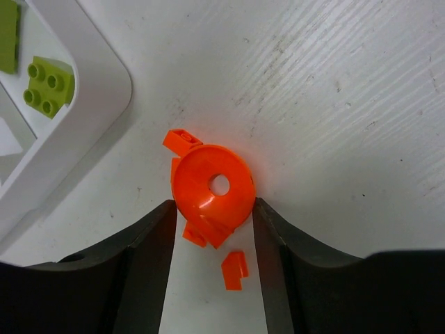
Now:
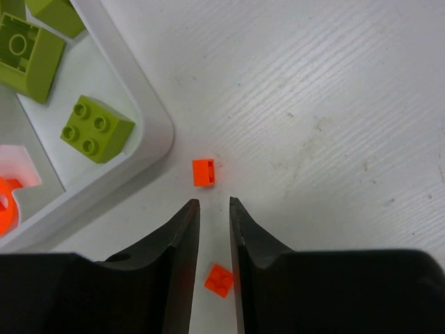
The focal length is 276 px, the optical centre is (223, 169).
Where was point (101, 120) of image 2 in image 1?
[53, 78]
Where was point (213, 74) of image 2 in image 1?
[161, 9]
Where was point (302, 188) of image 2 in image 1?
[268, 122]
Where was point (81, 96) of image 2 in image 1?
[34, 57]
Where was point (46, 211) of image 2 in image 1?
[15, 173]
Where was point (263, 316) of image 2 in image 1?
on the gripper
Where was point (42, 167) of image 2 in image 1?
[22, 136]
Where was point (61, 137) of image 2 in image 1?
[26, 102]
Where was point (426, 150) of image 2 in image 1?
[413, 54]
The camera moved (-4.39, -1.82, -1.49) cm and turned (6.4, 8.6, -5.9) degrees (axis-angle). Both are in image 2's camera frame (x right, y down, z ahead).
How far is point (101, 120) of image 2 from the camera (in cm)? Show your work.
Match in image 1: (53, 78)
Lens distortion: small
With the camera's turn undone = (53, 78) rotated by (-6.4, -8.6, 5.9) degrees = (7, 83)
Disparity in x = 7 - 101 = -94 px
Pixels from centre = 7 - 223 = -216 px
Depth = (focal length * move right - pixels from centre * move ahead) / disparity = (276 * (-4.39) - (-216) * (-1.49)) / (-94) = (-1211.64 - 321.84) / (-94) = -1533.48 / (-94) = 16.3 cm
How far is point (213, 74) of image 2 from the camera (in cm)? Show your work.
Match in image 1: (161, 9)
Lens distortion: small
With the camera's turn undone = (161, 9) rotated by (-6.4, -8.6, 5.9) degrees = (136, 35)
Disparity in x = 136 - 213 = -77 px
Pixels from centre = 136 - 223 = -87 px
Depth = (focal length * move right - pixels from centre * move ahead) / disparity = (276 * (-4.39) - (-87) * (-1.49)) / (-77) = (-1211.64 - 129.63) / (-77) = -1341.27 / (-77) = 17.4 cm
